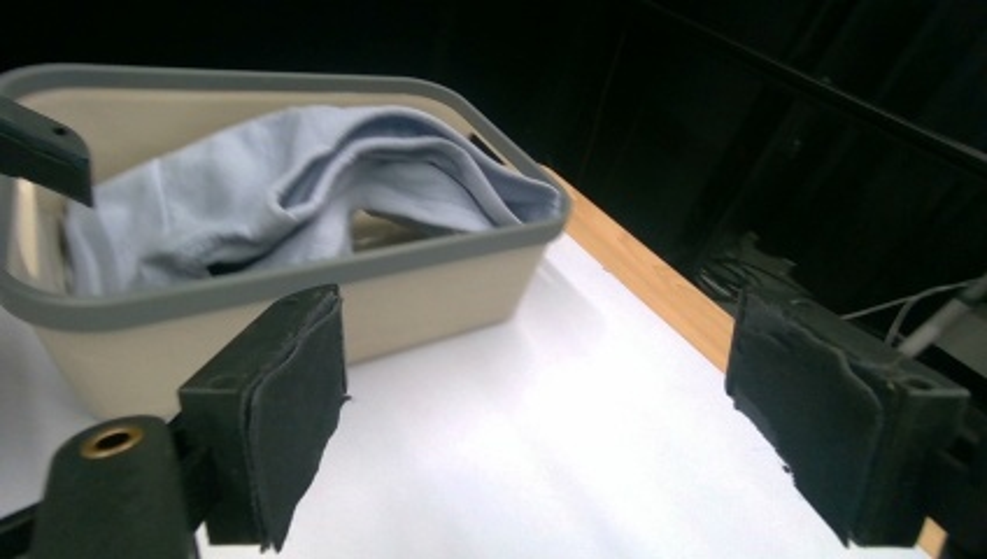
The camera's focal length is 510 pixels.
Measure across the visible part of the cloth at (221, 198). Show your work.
Actual span: about 23.8 cm
Opposite edges: (64, 227), (481, 152)
Apparent span = sqrt((481 - 64)^2 + (227 - 152)^2) = 424 px
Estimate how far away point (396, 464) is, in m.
0.247
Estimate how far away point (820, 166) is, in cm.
165.2
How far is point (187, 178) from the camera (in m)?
0.282
